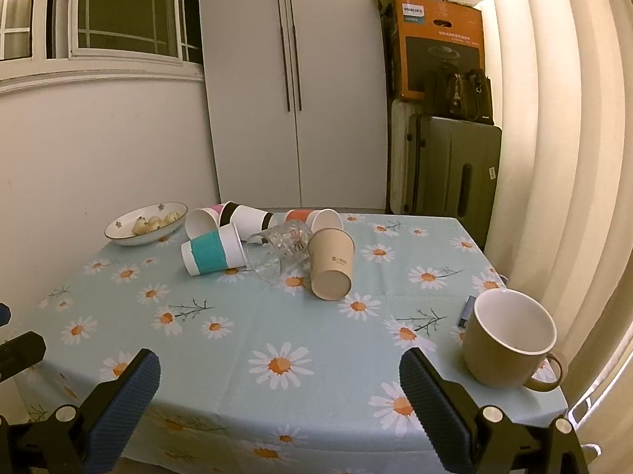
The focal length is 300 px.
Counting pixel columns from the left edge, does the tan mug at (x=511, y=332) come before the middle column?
No.
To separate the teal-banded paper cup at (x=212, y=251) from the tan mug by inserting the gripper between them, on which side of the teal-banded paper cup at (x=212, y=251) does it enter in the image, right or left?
Right.
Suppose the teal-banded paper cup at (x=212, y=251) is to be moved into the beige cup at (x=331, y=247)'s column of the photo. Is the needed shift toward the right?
Yes.
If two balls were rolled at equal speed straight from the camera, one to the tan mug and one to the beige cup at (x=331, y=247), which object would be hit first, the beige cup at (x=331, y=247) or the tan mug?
The tan mug.
